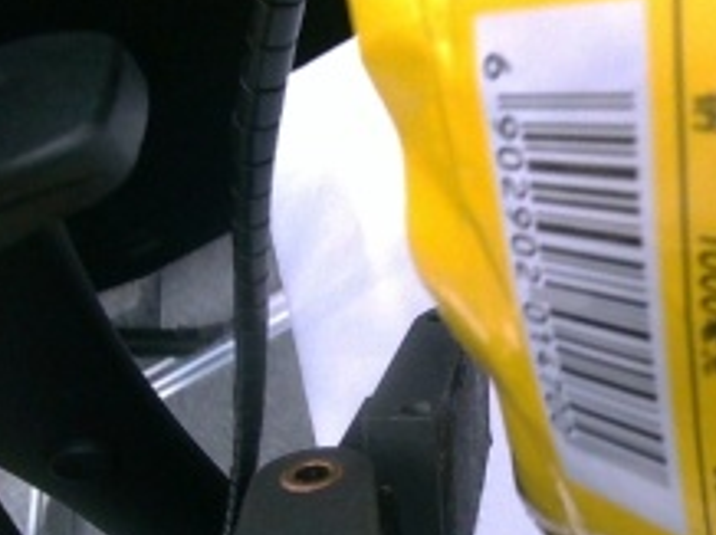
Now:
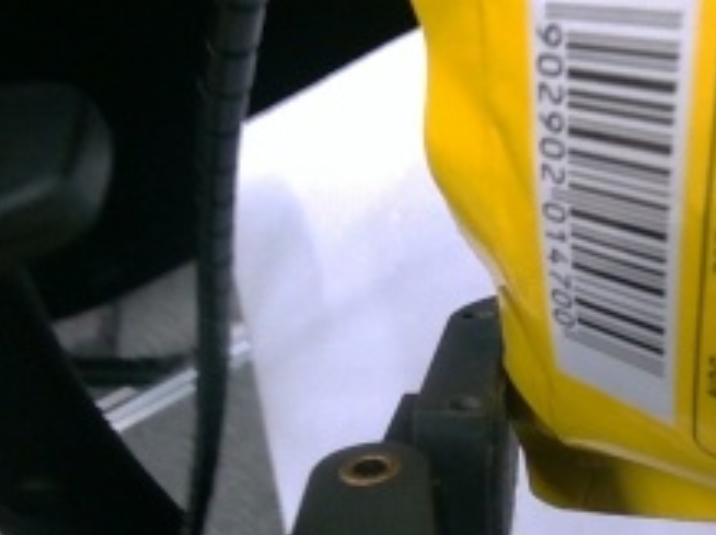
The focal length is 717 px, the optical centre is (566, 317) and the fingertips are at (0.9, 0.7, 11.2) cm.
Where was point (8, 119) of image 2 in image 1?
[41, 69]
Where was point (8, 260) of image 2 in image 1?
[41, 216]
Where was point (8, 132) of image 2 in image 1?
[41, 82]
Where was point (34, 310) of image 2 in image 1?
[77, 275]
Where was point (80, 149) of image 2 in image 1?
[115, 97]
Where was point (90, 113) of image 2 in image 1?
[124, 60]
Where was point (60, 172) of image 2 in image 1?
[95, 122]
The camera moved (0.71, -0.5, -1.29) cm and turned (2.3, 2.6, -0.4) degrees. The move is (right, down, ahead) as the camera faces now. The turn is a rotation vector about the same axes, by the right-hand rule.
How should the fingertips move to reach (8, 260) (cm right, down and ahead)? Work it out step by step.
Match in image 1: (41, 216)
Lens distortion: small
Without the rotation = (41, 216) rotated by (-2.3, -2.6, 0.4) degrees = (-7, 238)
Shift in y = 238 - 260 = -22 px
Pixels from centre = 238 - 317 = -79 px
Depth = (focal length * move down - pixels from centre * move ahead) / shift = (717 * (-0.5) - (-79) * (-1.29)) / (-22) = (-358.5 - 101.91) / (-22) = -460.41 / (-22) = 20.9 cm
Right of the camera ≈ -16.5 cm
Down from the camera ≈ -1.7 cm
From the fingertips = (right, down, depth) - fingertips = (-16.5, -1.7, 20.9) - (0.9, 0.7, 11.2) = (-17.4, -2.4, 9.7) cm
Would closing now pinch that exact spot? no
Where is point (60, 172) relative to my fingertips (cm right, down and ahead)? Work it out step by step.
Match in image 1: (95, 122)
Lens distortion: small
Without the rotation = (95, 122) rotated by (-2.3, -2.6, 0.4) degrees = (54, 144)
Shift in y = 144 - 172 = -28 px
Pixels from centre = 144 - 317 = -173 px
Depth = (focal length * move down - pixels from centre * move ahead) / shift = (717 * (-0.5) - (-173) * (-1.29)) / (-28) = (-358.5 - 223.17) / (-28) = -581.67 / (-28) = 20.8 cm
Right of the camera ≈ -14.9 cm
Down from the camera ≈ -4.3 cm
From the fingertips = (right, down, depth) - fingertips = (-14.9, -4.3, 20.8) - (0.9, 0.7, 11.2) = (-15.8, -5.0, 9.6) cm
Would closing now pinch that exact spot? no
